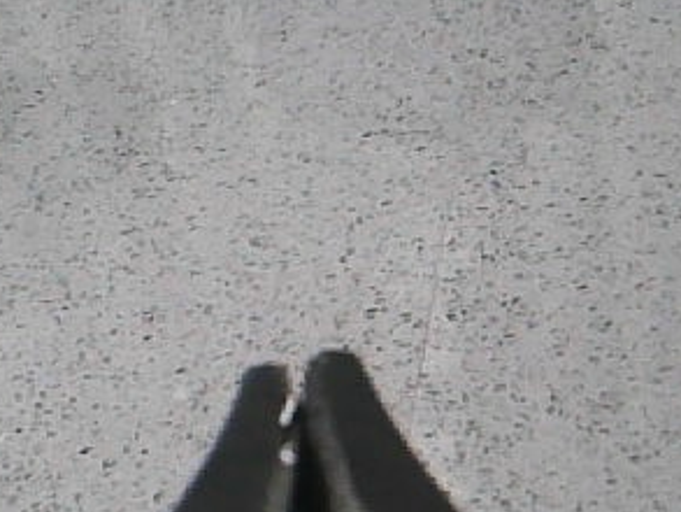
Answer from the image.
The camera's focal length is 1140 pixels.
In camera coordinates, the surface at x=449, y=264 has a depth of 0.33 m.
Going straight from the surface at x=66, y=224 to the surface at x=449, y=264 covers 0.12 m.
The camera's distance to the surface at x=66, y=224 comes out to 0.36 m.
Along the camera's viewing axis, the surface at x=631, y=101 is 0.37 m out.
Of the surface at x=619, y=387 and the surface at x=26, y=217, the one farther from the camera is the surface at x=26, y=217.
